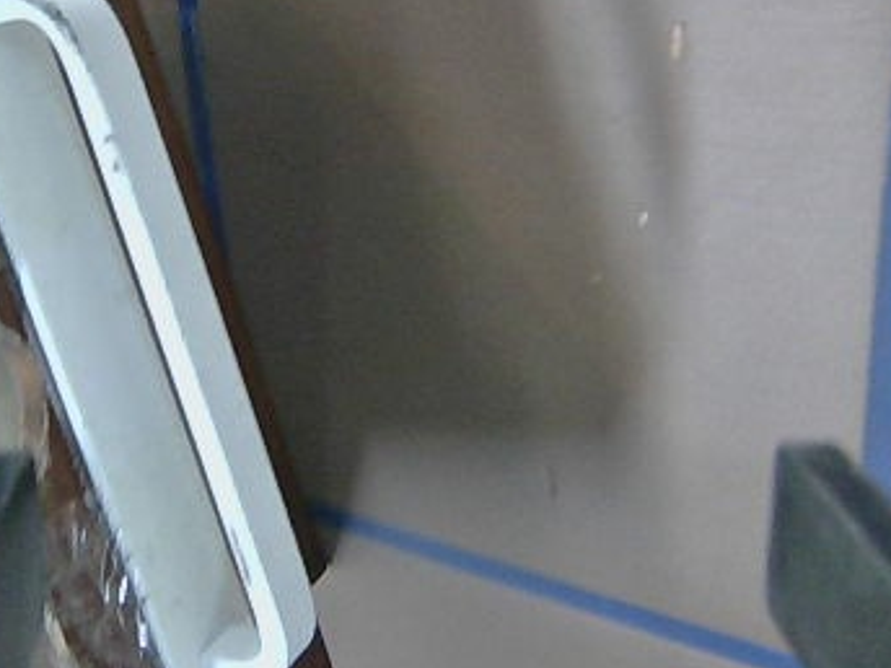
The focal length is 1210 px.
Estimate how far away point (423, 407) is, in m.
0.43
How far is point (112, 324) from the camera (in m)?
0.26
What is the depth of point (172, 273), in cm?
24.9
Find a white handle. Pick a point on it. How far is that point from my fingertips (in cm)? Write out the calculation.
Where the fingertips would meet: pixel (404, 464), depth ~ 15.9 cm
White handle: pixel (32, 53), depth ~ 25.0 cm
Ahead = object depth - fingertip depth = 25.0 - 15.9 = 9.1 cm
Right of the fingertips ~ -7.0 cm
Down from the fingertips ~ -6.3 cm
Straight-line distance = sqrt(ahead**2 + right**2 + down**2) = sqrt(9.1**2 + (-7.0)**2 + (-6.3)**2) = 13.1 cm
